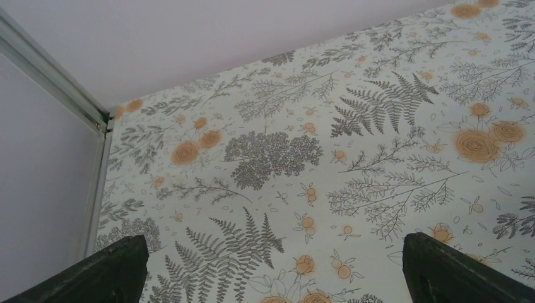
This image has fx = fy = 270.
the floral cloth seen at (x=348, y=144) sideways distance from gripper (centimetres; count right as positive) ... +9.6
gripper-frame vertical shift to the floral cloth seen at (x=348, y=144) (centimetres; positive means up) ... -6.7
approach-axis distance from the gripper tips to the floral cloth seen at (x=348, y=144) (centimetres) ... 24.5
